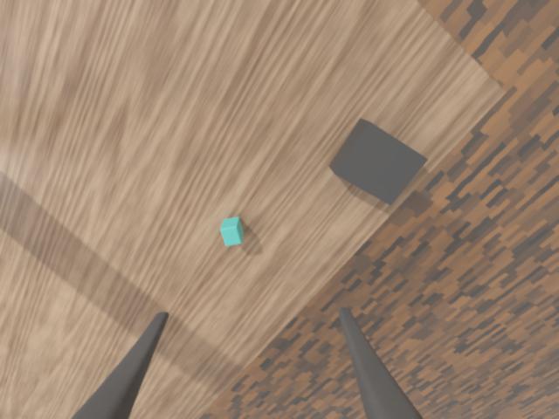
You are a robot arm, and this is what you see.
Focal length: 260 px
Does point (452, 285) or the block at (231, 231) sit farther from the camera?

point (452, 285)

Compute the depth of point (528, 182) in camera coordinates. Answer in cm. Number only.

107.5

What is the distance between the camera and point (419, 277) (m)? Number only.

1.277

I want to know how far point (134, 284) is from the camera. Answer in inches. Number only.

15.2

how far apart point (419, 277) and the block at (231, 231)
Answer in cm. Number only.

125.4

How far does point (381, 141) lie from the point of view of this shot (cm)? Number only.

27.4

